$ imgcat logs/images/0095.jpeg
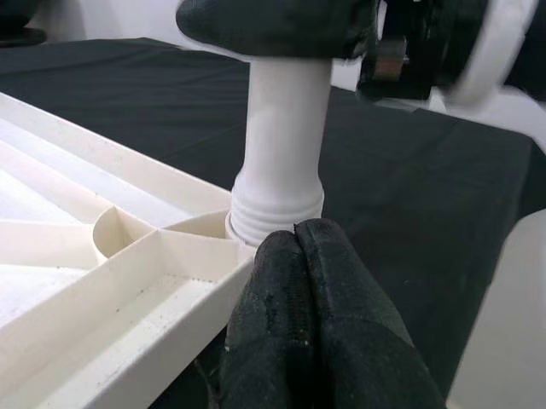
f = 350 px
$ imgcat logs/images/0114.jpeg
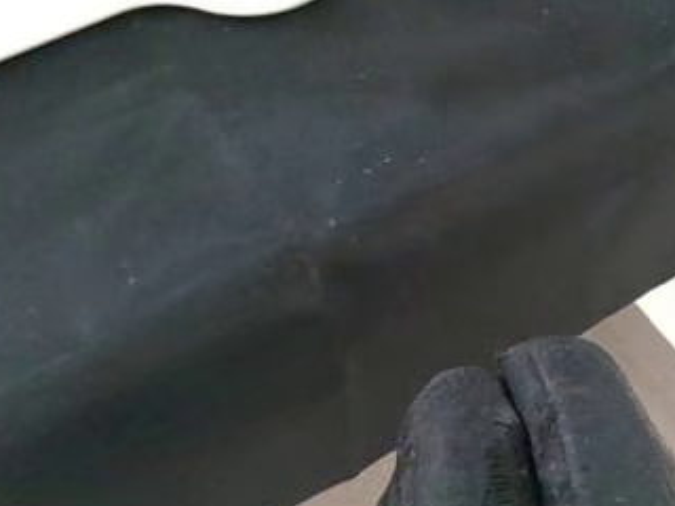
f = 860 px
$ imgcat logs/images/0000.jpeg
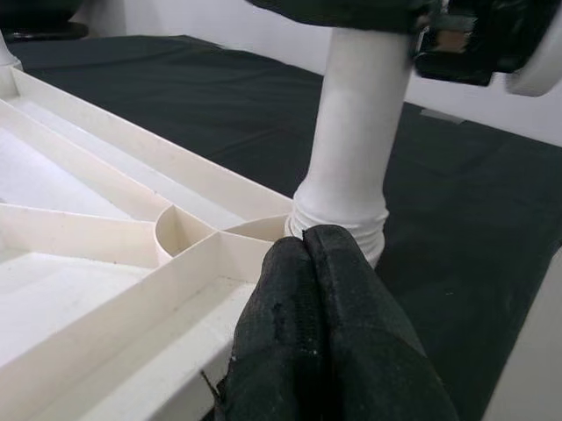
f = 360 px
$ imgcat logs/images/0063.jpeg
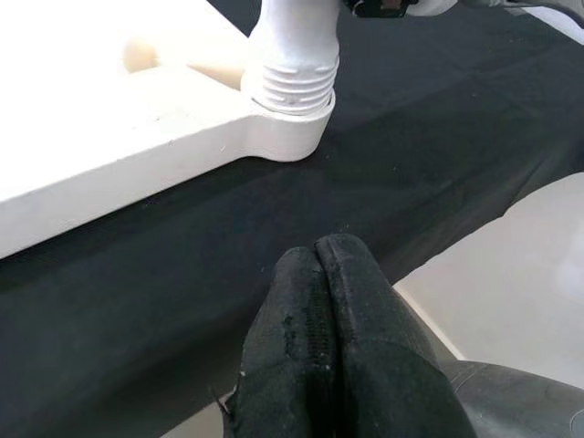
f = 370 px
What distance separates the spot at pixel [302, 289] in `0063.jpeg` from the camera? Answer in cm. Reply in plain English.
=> Estimated at 7.2 centimeters.
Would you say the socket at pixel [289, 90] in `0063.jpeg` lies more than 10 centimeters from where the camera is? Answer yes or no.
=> Yes
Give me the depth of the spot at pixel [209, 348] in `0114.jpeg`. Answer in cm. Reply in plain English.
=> I'd estimate 20.5 centimeters.
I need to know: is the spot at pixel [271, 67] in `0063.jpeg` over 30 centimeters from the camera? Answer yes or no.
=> No
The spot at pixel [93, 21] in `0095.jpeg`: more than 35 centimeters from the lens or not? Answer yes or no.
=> Yes
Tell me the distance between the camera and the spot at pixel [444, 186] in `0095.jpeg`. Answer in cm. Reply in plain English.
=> Maybe 32.1 centimeters.
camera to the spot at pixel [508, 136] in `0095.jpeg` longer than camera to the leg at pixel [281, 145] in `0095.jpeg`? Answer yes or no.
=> Yes
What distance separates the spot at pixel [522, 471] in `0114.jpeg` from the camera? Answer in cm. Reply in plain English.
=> Close to 7.0 centimeters.
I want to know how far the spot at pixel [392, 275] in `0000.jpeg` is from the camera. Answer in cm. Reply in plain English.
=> The spot at pixel [392, 275] in `0000.jpeg` sits about 21.7 centimeters away.
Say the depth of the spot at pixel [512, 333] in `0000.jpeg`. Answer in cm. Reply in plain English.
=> About 18.9 centimeters.
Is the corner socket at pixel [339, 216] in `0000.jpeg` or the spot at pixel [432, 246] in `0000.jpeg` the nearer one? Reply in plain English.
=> Closer: the corner socket at pixel [339, 216] in `0000.jpeg`
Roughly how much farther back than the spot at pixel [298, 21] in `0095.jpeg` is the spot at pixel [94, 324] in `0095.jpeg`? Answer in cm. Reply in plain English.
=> 4.0 centimeters.
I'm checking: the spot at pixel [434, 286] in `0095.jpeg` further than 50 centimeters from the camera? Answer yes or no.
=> No
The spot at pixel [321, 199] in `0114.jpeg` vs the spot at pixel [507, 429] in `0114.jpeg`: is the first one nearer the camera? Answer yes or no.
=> No
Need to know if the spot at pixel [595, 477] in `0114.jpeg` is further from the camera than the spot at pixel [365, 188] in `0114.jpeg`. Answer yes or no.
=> No
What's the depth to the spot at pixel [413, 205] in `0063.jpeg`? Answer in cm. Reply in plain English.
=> Roughly 27.3 centimeters from the viewpoint.
